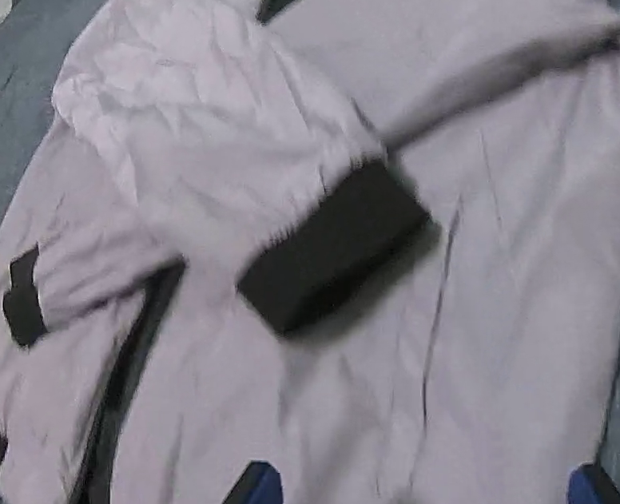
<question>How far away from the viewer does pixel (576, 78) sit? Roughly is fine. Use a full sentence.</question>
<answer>The estimated depth of pixel (576, 78) from the camera is 22 cm.</answer>
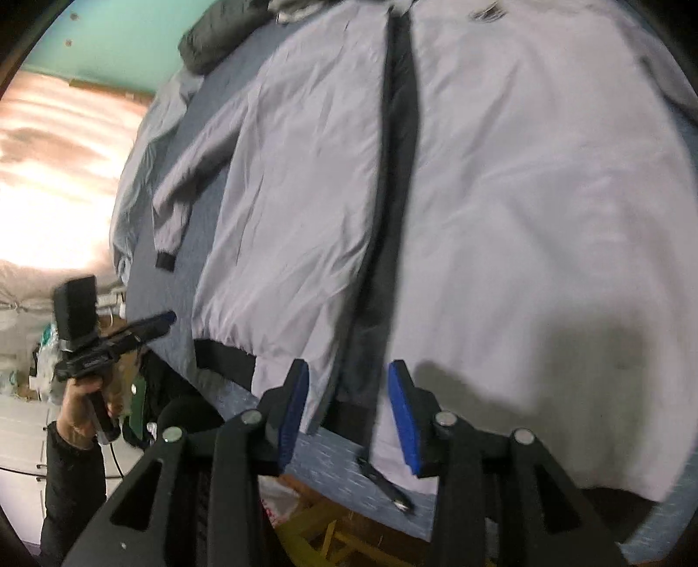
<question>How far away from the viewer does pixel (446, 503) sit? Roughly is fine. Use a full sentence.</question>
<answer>The estimated depth of pixel (446, 503) from the camera is 5 cm.</answer>
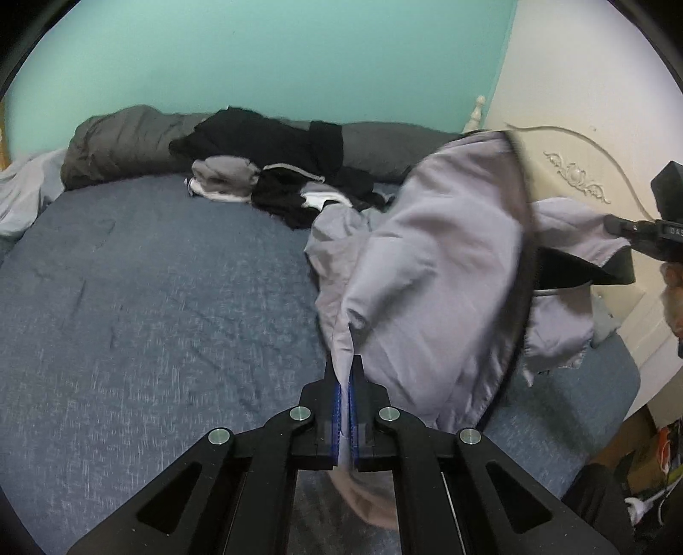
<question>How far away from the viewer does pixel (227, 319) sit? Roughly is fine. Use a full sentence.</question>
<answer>The estimated depth of pixel (227, 319) from the camera is 38 cm.</answer>
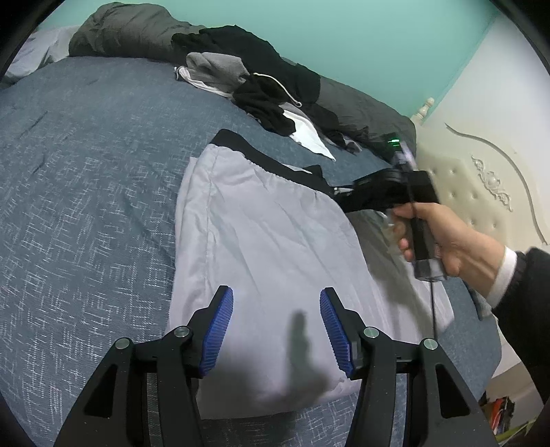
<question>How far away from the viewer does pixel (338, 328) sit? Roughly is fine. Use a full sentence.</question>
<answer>The estimated depth of pixel (338, 328) from the camera is 8 cm.</answer>
